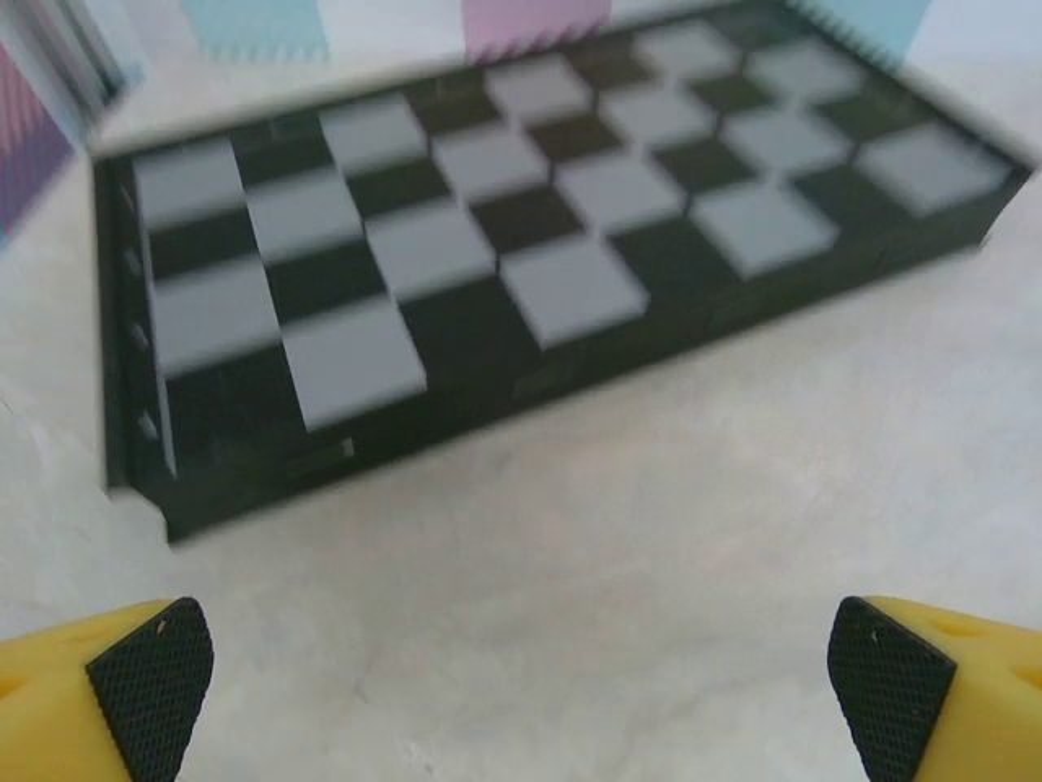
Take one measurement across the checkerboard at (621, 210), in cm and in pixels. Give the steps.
True size ≈ 34.1 cm
Edges: (128, 332), (963, 127)
Apparent size = sqrt((963 - 128)^2 + (332 - 127)^2) = 860 px
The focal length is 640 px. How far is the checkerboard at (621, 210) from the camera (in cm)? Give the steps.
Distance from the camera = focal length * true size / apparent size = 640 * 34.1 / 860 = 25.4 cm
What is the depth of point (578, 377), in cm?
23.0
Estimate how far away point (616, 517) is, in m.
0.22
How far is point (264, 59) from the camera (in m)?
0.40
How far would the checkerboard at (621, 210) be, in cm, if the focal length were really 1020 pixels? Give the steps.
Distance from the camera = focal length * true size / apparent size = 1020 * 34.1 / 860 = 40.4 cm
